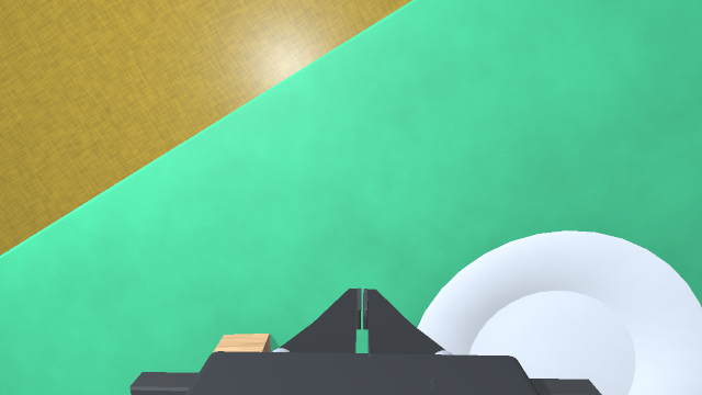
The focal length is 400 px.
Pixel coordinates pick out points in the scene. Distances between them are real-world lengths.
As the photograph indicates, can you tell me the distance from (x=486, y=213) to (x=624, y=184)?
0.095 metres

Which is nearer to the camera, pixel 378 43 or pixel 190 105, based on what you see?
pixel 378 43

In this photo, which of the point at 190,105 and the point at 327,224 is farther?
the point at 190,105

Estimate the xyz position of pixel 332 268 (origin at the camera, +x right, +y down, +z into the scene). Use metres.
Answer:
(-0.013, 0.050, 0.283)

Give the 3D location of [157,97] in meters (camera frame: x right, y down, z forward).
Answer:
(-0.550, -0.285, 1.136)

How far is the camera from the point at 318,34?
1105mm

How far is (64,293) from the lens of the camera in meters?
0.288

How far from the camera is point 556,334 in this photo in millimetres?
286

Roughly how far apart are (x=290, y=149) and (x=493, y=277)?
0.532 ft

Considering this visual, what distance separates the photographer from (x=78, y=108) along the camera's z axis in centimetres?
114.2

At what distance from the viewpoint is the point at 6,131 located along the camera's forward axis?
1.154m

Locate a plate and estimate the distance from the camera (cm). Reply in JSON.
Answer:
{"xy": [576, 314], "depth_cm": 28.3}

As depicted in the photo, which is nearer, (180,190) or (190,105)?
(180,190)

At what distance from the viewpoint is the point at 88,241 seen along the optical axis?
0.281 metres

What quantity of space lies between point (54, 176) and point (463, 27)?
131.9 cm

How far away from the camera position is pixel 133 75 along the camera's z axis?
1.126 m

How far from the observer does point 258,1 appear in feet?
3.581

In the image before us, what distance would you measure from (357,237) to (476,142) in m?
0.104
